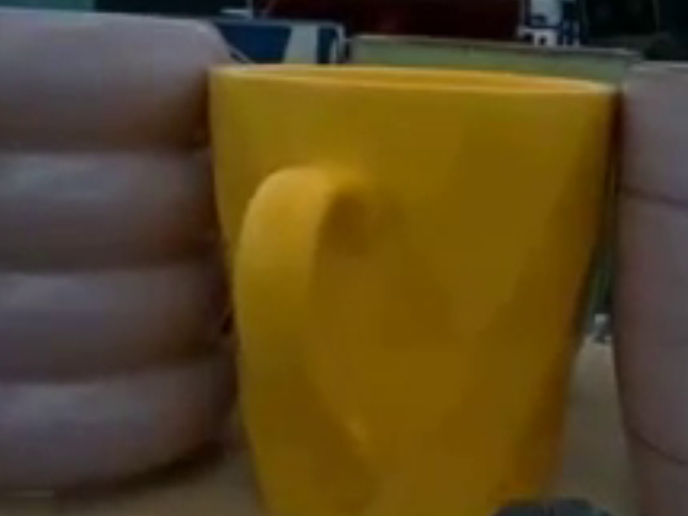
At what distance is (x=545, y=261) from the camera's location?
20.6 centimetres

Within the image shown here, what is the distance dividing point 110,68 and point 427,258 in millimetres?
77

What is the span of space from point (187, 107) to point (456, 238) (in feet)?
0.237

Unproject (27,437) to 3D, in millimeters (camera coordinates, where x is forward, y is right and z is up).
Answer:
(226, -67, -39)

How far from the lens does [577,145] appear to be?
0.203m

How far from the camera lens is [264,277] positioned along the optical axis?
6.76 inches

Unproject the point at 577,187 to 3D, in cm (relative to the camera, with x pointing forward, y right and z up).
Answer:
(20.6, 4.7, 1.4)

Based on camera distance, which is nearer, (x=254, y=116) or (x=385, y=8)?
(x=254, y=116)

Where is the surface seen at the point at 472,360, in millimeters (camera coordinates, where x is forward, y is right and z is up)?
(206, 26, -21)

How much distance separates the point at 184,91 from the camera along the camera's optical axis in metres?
0.233

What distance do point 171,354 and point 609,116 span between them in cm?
11.0

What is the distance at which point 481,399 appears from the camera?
210 mm

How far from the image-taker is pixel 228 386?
0.840 ft

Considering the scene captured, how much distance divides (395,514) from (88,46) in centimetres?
11.3

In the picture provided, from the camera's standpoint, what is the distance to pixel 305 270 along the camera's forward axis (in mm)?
171

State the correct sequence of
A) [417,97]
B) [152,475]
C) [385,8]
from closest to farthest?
[417,97], [152,475], [385,8]

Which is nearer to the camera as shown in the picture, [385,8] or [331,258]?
[331,258]

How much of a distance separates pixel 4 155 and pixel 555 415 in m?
0.127

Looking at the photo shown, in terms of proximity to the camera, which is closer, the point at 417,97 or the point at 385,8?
the point at 417,97

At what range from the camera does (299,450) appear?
8.06 inches

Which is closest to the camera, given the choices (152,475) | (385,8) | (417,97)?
(417,97)

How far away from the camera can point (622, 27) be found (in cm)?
56.1

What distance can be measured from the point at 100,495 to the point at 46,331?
4.2 cm
